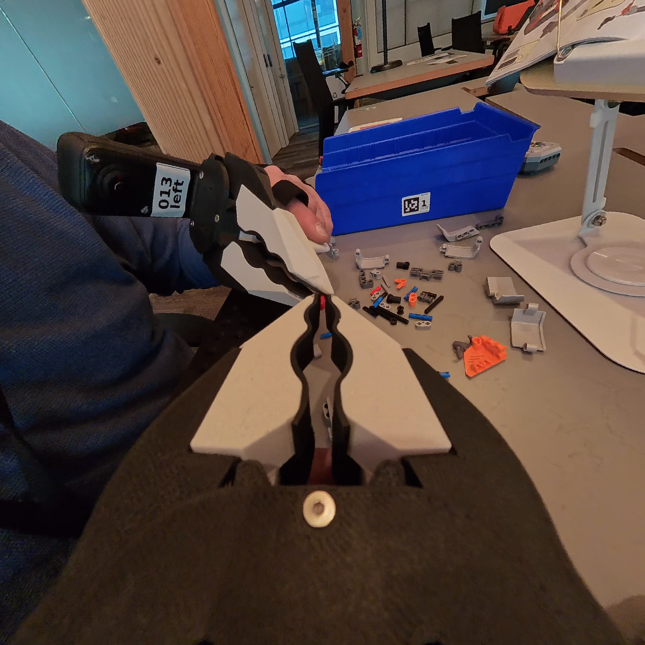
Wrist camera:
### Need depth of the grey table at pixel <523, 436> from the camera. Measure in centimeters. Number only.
19.2

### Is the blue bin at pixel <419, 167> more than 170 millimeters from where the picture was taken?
Yes.

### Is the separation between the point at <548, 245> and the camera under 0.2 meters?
No.

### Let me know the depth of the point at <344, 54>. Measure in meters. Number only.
3.775

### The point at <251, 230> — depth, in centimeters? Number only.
18.5

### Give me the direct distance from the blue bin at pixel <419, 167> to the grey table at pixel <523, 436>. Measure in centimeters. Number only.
33.7

